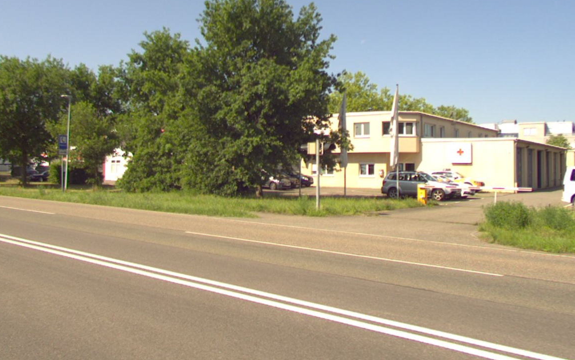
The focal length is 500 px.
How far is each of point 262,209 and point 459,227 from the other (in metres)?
6.63

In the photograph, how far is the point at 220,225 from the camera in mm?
12750

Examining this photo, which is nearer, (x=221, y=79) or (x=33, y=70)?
(x=221, y=79)

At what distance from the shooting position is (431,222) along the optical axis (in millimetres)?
16149

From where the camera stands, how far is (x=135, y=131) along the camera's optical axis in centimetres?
3608

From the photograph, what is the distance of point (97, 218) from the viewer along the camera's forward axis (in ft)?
45.1

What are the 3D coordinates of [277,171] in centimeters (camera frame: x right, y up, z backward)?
(-49, 38, -2377)

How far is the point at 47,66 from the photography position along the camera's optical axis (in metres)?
40.6

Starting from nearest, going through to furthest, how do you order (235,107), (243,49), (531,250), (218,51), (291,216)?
(531,250) < (291,216) < (235,107) < (243,49) < (218,51)

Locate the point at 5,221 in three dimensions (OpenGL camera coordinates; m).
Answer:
(-6.95, -1.01, -11.83)

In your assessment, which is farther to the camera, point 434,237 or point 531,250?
point 434,237

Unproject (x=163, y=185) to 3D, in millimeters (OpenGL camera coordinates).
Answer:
(-7468, -325, -29564)

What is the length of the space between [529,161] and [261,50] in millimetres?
31291

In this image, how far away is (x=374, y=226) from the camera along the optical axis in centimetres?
1405

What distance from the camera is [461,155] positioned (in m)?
41.2

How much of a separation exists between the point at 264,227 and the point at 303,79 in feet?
35.1

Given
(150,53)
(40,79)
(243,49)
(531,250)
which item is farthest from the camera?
(40,79)

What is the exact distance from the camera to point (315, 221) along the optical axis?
49.7 feet

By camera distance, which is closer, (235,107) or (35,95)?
(235,107)

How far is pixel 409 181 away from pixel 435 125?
1791 cm

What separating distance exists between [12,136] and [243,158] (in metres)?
24.6

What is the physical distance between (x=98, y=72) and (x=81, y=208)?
1288 inches

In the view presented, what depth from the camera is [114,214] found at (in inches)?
606
